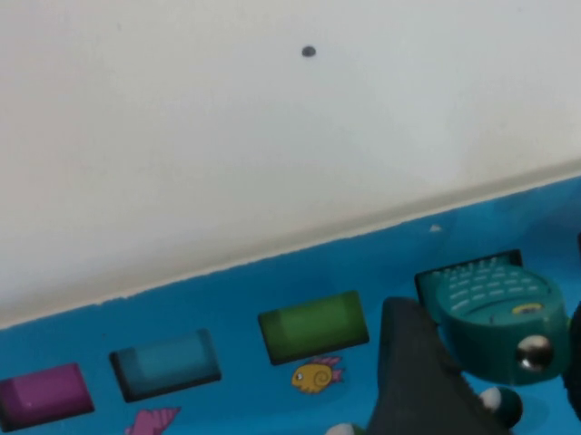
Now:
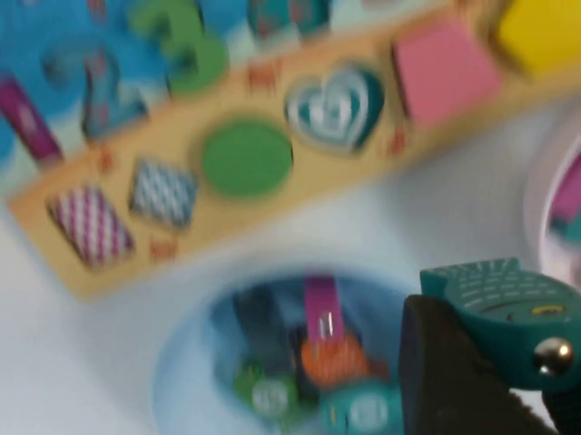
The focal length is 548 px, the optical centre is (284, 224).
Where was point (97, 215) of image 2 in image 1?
out of view
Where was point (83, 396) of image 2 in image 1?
out of view
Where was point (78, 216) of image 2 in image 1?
out of view
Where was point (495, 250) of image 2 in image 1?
out of view
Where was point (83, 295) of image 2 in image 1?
out of view
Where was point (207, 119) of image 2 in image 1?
out of view
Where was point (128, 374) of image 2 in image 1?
out of view
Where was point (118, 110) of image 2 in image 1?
out of view
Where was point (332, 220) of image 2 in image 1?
out of view
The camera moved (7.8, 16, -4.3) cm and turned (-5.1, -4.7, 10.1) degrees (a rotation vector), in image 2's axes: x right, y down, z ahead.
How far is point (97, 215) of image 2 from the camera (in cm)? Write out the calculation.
Same point in image 1: out of view, so can't triangulate
Depth ≈ 20.5 cm
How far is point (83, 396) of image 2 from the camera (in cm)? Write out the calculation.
Same point in image 1: out of view, so can't triangulate
Depth ≈ 23.4 cm
